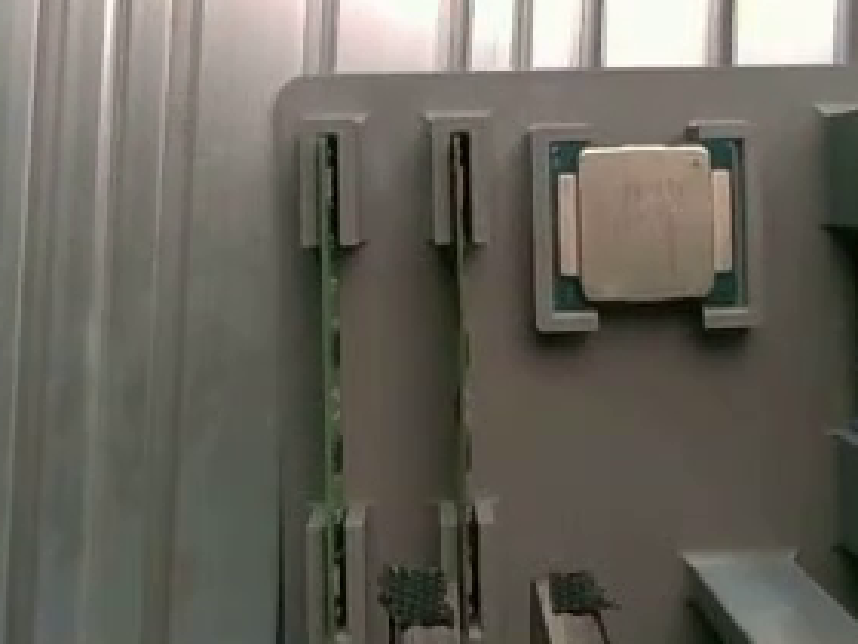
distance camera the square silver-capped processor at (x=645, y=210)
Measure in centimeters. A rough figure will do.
34 cm

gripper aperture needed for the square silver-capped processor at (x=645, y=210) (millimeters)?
38 mm

